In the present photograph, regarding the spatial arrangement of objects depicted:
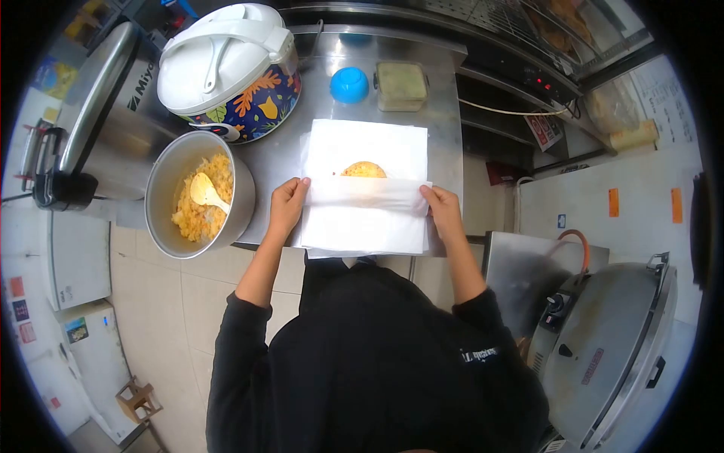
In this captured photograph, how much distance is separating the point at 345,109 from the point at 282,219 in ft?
0.95

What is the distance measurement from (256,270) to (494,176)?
1.60 meters

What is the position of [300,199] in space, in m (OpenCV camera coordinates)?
(-0.097, -0.055, 0.404)

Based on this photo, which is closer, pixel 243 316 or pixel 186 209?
pixel 243 316

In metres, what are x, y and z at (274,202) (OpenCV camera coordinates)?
(-0.141, -0.050, 0.391)

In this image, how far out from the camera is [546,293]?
50.2 centimetres

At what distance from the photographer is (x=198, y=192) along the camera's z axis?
42.7 centimetres

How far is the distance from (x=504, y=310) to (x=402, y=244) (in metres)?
0.42

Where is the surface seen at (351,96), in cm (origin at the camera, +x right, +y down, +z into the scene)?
(-0.6, -29.8, 45.4)

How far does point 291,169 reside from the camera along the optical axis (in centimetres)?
46.1

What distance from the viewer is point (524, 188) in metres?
1.16

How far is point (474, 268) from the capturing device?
37.7 centimetres

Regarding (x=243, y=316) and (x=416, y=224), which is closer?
(x=243, y=316)

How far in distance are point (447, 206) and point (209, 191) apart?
1.587 ft

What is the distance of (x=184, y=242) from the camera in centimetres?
41.4

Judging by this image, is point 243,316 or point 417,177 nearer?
point 243,316

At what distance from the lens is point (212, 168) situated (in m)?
0.45

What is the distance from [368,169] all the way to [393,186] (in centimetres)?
5.7

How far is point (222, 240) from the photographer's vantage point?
0.42m

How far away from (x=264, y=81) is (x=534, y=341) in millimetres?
827

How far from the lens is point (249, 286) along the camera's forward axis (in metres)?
0.35
